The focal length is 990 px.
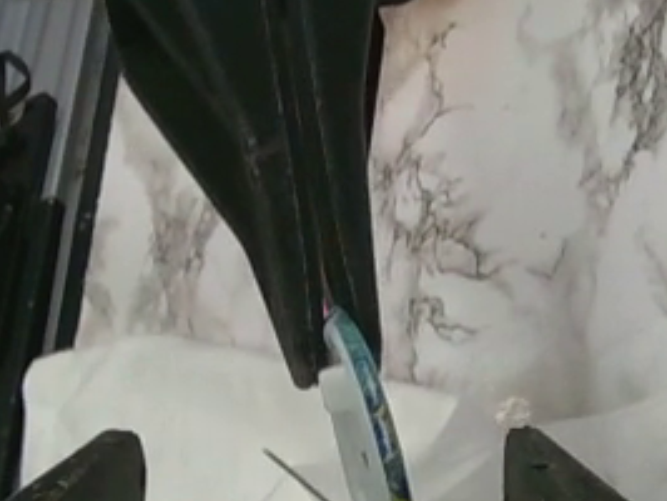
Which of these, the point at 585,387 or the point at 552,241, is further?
the point at 552,241

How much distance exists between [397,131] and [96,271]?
7.11 inches

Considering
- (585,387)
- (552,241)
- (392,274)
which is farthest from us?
(392,274)

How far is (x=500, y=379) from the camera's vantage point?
35.6 centimetres

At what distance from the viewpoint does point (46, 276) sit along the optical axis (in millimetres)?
548

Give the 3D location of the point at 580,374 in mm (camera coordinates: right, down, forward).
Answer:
(86, 43, 339)

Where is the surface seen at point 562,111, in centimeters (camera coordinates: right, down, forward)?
(9.5, -5.7, 40.8)

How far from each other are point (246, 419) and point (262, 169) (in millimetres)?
282

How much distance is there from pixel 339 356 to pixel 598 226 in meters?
0.247

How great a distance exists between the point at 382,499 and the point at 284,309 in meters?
0.033

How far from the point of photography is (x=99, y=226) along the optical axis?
0.545 meters

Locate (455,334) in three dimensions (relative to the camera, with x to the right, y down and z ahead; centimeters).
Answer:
(4.7, 3.3, 37.8)

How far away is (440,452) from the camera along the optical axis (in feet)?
1.137

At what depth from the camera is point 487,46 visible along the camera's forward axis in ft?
1.486

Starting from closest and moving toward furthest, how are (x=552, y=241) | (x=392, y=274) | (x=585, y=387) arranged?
(x=585, y=387) → (x=552, y=241) → (x=392, y=274)

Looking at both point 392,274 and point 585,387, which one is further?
point 392,274

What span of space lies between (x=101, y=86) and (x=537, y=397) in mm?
386

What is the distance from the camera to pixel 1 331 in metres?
0.529

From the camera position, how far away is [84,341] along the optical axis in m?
0.501

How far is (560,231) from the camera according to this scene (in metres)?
0.377

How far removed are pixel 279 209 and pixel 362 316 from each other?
0.066 feet

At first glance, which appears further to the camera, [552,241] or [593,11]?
[593,11]

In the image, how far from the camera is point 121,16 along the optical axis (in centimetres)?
17.6
